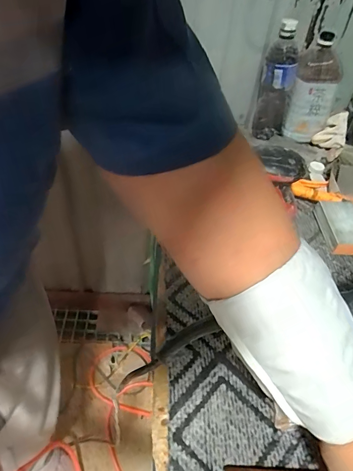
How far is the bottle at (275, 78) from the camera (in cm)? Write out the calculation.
Edges: (287, 18), (264, 139)
Real size: about 25.0 cm
Size in the image = sqrt((287 - 264)^2 + (139 - 18)^2) = 123 px
Focal length: about 360 px
Distance from the camera = focal length * real size / size in the image = 360 * 25.0 / 123 = 73.2 cm
